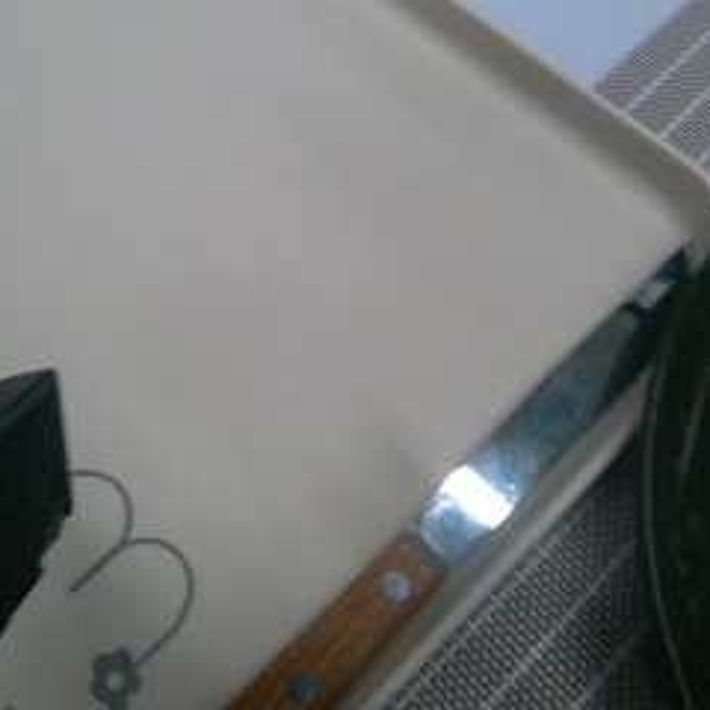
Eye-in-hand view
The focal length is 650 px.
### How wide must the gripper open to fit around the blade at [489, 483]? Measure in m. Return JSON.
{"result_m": 0.014}

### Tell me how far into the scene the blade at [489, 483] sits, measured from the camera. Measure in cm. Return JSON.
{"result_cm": 14.8}

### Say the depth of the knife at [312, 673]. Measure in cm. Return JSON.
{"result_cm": 13.2}

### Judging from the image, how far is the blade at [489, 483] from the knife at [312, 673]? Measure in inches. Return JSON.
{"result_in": 2.2}

